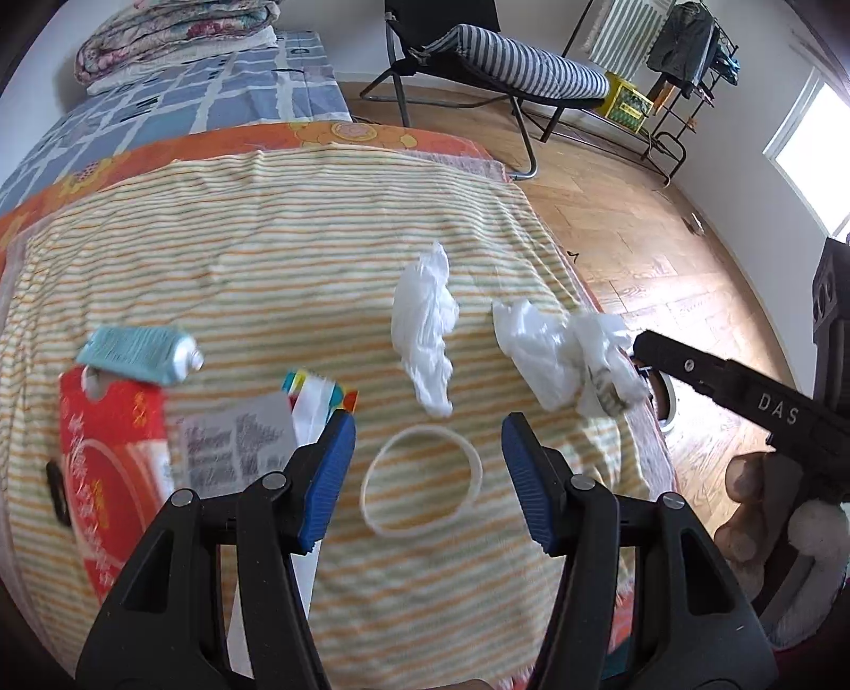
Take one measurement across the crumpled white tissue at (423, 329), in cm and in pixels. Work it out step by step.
True size ≈ 8.5 cm
Opposite edges: (418, 403), (429, 250)
Size in the image = sqrt((429 - 418)^2 + (403 - 250)^2) = 153 px
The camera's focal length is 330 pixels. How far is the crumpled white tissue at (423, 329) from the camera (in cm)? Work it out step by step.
Depth = focal length * true size / size in the image = 330 * 8.5 / 153 = 18.3 cm
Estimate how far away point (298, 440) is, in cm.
13.9
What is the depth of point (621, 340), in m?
0.202
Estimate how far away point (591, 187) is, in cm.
121.0
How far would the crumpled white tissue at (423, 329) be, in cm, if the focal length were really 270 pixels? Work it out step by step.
Depth = focal length * true size / size in the image = 270 * 8.5 / 153 = 15.0 cm
